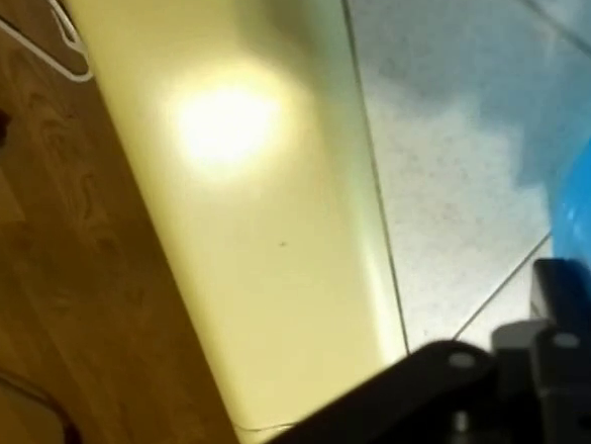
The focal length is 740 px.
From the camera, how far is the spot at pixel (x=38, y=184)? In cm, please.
Approx. 119.9 cm.

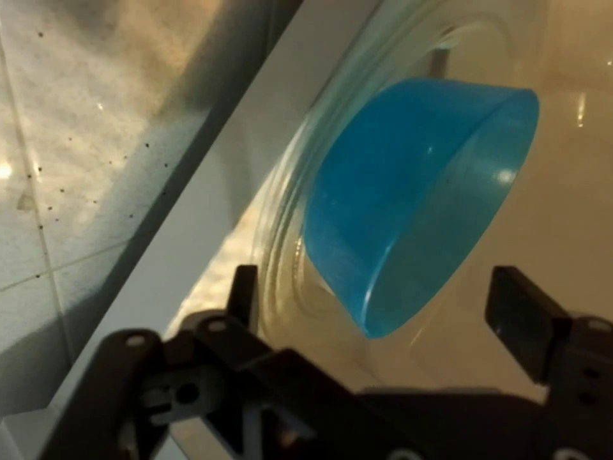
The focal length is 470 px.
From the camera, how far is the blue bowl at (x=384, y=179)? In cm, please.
Approx. 16.3 cm.

